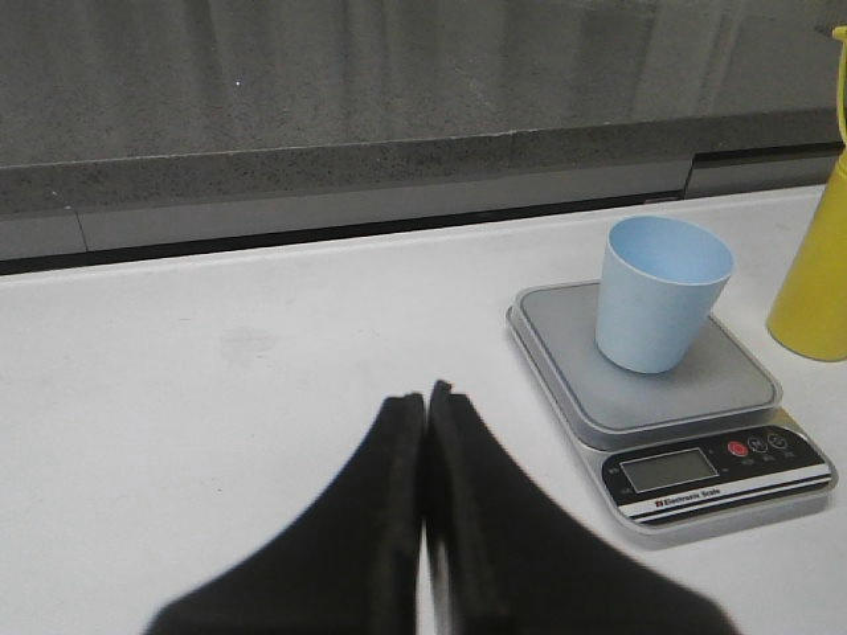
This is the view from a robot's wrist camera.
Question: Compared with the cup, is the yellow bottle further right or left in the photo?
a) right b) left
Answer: a)

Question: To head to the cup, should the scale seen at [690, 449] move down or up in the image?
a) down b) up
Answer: b)

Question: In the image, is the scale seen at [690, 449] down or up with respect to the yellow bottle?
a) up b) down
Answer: b)

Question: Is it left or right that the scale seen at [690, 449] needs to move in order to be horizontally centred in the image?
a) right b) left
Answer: b)

